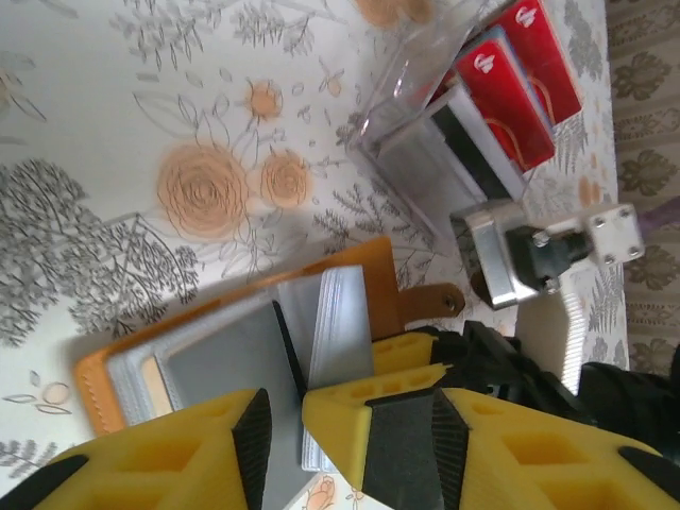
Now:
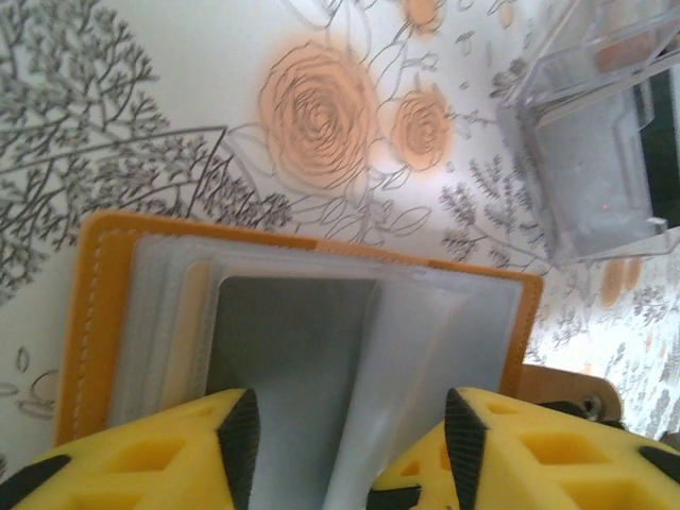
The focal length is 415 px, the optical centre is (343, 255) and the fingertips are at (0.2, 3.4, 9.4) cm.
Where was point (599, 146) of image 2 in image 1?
[426, 159]
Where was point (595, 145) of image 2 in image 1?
[422, 159]
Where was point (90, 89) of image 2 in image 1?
[49, 211]
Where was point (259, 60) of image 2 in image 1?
[151, 166]
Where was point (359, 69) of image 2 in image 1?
[225, 154]
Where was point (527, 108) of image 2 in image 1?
[369, 145]
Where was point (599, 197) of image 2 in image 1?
[443, 194]
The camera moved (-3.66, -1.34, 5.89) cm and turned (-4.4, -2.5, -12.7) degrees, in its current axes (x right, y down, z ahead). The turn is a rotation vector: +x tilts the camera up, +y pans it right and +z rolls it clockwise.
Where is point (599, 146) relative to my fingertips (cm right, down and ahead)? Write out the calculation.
Same point in image 1: (426, 159)
Lens distortion: small
Without the rotation = (426, 159) rotated by (4.4, 2.5, 12.7) degrees = (470, 147)
Parallax in x = 470 − 599 = -129 px
Pixels from centre = 470 − 343 = 127 px
Depth = (focal length × move right − pixels from centre × move ahead) / parallax = (415 × (-3.66) − 127 × 5.89) / (-129) = (-1518.9 − 748.03) / (-129) = -2266.93 / (-129) = 17.6 cm
Right of the camera ≈ 11.0 cm
Down from the camera ≈ -4.7 cm
Offset = (right, down, depth) − fingertips = (11.0, -4.7, 17.6) − (0.2, 3.4, 9.4) = (10.8, -8.1, 8.2) cm
Is that point where the fingertips would close? no
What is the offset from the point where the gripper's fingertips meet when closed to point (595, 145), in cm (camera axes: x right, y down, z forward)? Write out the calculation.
Same point in image 1: (422, 159)
Lens distortion: small
Without the rotation = (422, 159) rotated by (4.4, 2.5, 12.7) degrees = (466, 146)
Parallax in x = 466 − 595 = -129 px
Pixels from centre = 466 − 343 = 123 px
Depth = (focal length × move right − pixels from centre × move ahead) / parallax = (415 × (-3.66) − 123 × 5.89) / (-129) = (-1518.9 − 724.47) / (-129) = -2243.37 / (-129) = 17.4 cm
Right of the camera ≈ 10.7 cm
Down from the camera ≈ -4.7 cm
Offset = (right, down, depth) − fingertips = (10.7, -4.7, 17.4) − (0.2, 3.4, 9.4) = (10.5, -8.1, 8.0) cm
Is that point where the fingertips would close? no
